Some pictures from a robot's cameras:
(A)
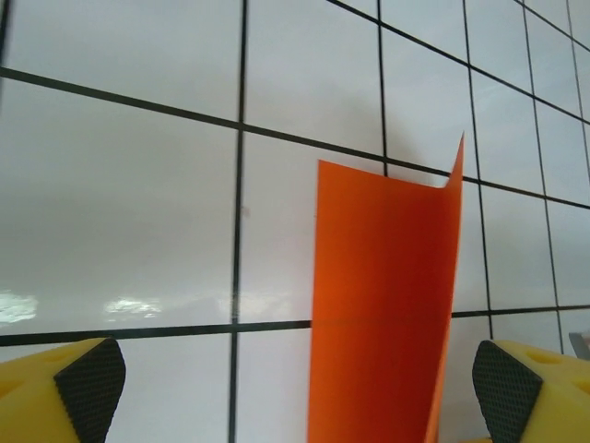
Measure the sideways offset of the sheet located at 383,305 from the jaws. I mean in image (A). Right by 51 mm
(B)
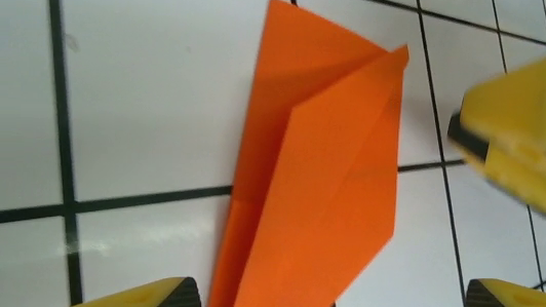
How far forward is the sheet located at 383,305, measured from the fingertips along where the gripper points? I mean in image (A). 105 mm
